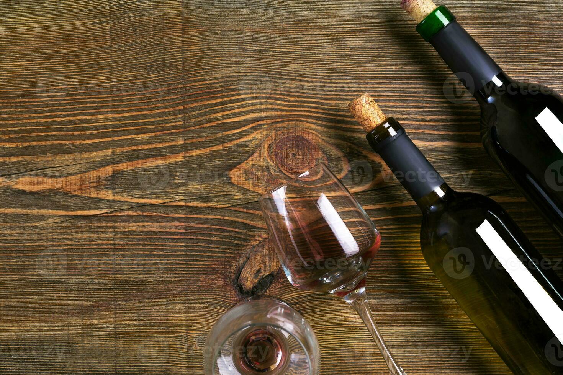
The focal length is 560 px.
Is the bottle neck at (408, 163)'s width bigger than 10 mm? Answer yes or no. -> yes
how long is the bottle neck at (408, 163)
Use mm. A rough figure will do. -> 80 mm
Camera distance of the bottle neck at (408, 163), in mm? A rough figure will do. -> 466 mm
